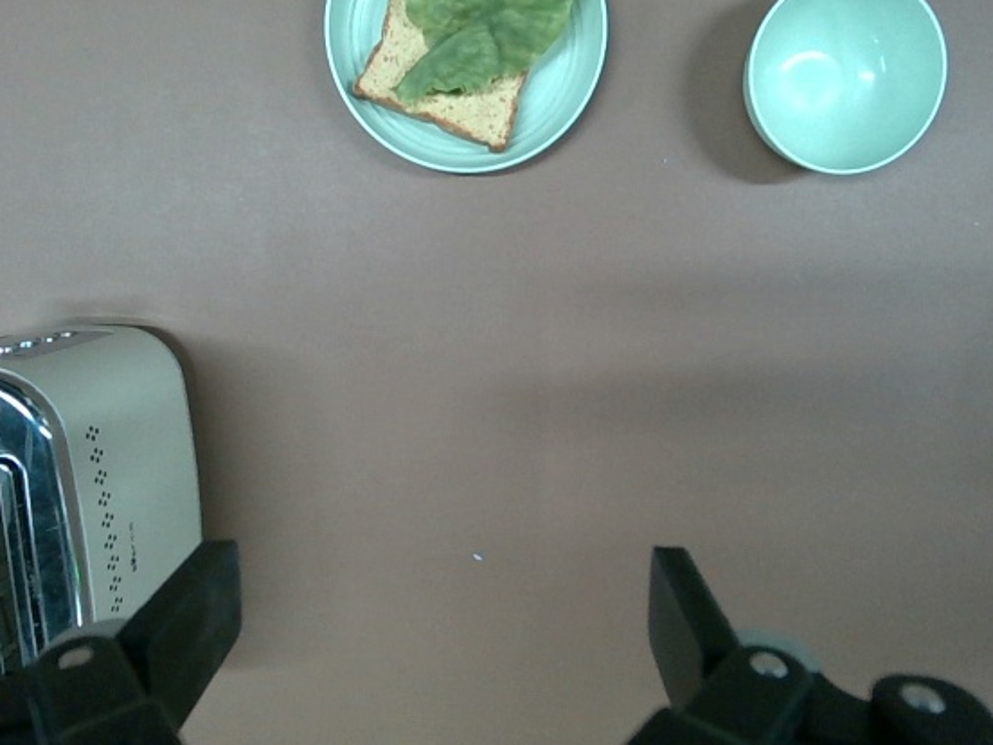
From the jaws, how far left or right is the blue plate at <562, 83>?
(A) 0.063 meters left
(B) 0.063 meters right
B

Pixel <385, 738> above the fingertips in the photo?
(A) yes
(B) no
B

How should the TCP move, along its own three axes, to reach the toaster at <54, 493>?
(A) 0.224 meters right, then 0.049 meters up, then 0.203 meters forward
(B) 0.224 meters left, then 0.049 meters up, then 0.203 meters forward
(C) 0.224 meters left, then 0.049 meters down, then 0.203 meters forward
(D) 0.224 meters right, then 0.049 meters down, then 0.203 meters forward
C

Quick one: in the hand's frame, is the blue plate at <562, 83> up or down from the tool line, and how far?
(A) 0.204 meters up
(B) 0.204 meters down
A

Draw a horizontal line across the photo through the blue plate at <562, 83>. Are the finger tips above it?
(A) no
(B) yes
A

